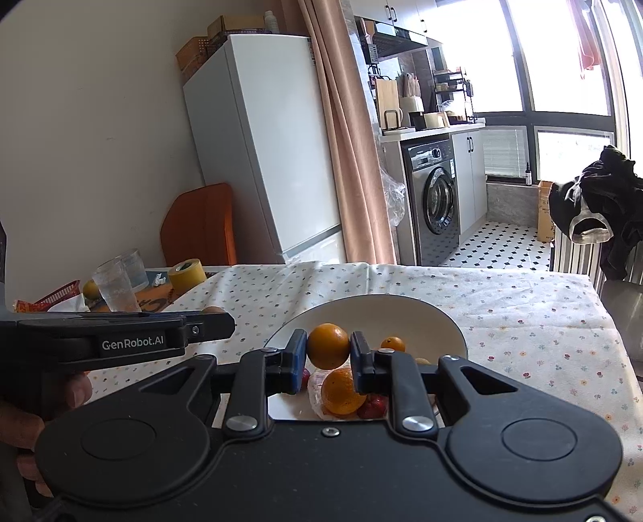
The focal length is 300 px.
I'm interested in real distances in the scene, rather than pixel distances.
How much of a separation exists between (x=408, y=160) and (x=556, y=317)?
142.5cm

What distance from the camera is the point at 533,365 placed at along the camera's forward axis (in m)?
0.24

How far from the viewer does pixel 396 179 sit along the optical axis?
1577 mm

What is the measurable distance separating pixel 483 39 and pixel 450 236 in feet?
6.16

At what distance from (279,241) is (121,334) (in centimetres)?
101.3

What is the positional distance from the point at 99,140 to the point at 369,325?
4.596 feet

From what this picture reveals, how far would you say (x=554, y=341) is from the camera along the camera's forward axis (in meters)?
0.25

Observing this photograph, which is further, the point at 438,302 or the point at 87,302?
the point at 87,302

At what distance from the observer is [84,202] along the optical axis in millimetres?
971

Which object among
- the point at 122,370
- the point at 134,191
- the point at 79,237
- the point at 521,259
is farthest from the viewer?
the point at 521,259

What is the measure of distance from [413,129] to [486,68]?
1.41m

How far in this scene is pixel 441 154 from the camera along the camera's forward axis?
1770mm

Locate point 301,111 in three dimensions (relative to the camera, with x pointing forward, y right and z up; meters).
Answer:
(1.061, -0.112, 0.600)

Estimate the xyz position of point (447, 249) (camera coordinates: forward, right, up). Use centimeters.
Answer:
(199.4, 82.6, 10.8)

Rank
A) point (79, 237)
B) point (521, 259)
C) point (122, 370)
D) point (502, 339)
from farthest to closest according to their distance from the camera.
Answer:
point (521, 259) > point (79, 237) > point (122, 370) > point (502, 339)

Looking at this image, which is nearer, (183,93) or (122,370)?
(122,370)

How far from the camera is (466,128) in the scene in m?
1.98

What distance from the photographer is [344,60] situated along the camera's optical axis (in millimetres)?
1071

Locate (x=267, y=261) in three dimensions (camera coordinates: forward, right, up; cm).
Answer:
(118.6, -25.0, 1.3)

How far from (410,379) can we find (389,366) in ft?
0.06

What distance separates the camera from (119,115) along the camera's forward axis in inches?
39.32

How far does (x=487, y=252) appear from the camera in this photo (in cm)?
197.3

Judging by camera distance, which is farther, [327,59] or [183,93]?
[183,93]
